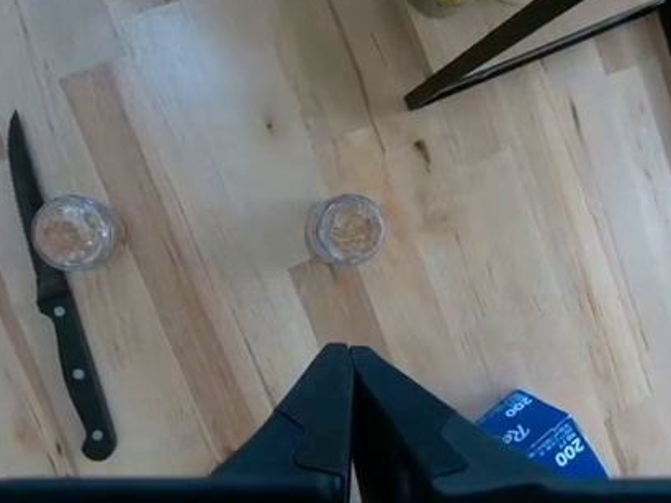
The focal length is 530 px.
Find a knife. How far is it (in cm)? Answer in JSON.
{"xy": [54, 300], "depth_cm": 31.7}
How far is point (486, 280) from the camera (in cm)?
36.7
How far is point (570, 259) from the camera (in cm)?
37.6
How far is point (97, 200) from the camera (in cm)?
32.4
